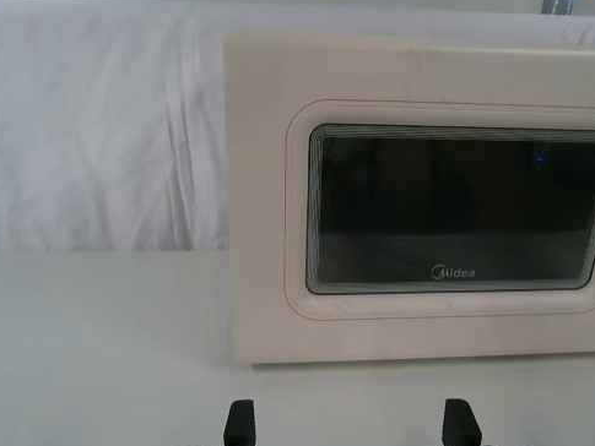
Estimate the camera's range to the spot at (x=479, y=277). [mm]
374 mm
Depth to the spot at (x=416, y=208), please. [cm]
35.1 cm
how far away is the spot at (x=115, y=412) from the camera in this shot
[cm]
35.5 cm
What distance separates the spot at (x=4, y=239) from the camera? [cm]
67.2 cm
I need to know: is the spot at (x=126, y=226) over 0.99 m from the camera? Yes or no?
No
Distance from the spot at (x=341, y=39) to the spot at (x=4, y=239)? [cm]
57.7 cm
